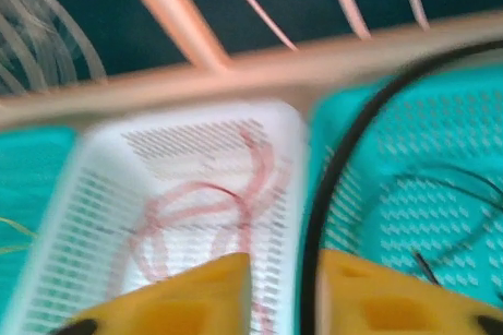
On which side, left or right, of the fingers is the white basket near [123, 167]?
left
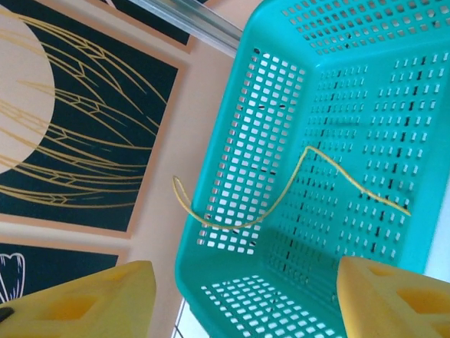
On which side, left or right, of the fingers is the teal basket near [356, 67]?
right
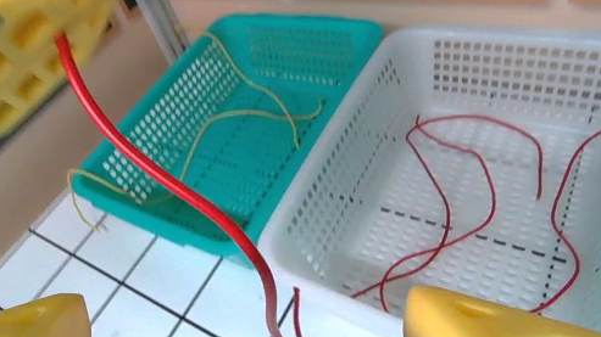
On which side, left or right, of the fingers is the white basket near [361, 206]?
right
